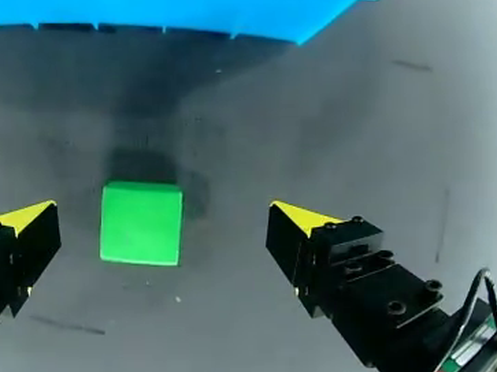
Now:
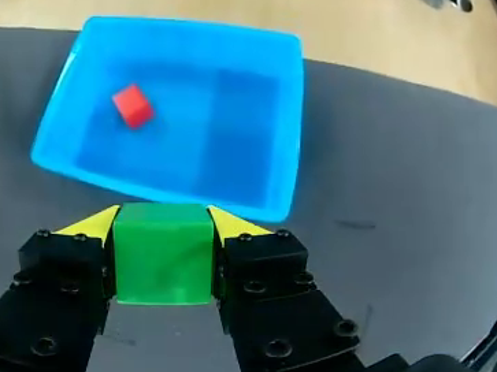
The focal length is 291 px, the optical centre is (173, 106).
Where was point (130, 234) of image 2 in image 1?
moved
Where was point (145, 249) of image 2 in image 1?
moved
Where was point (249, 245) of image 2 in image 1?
on the gripper
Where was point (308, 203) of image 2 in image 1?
[351, 23]
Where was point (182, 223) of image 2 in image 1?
moved
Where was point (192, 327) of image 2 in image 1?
[201, 282]
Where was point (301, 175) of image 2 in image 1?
out of view
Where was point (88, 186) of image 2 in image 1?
out of view
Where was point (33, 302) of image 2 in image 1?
on the gripper
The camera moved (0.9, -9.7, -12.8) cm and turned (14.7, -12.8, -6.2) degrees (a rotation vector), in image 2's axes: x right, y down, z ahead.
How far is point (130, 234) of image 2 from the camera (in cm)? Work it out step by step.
Same point in image 1: it moved, so can't triangulate
Depth ≈ 9.2 cm
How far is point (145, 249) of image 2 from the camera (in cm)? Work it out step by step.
Same point in image 1: it moved, so can't triangulate
Depth ≈ 9.1 cm
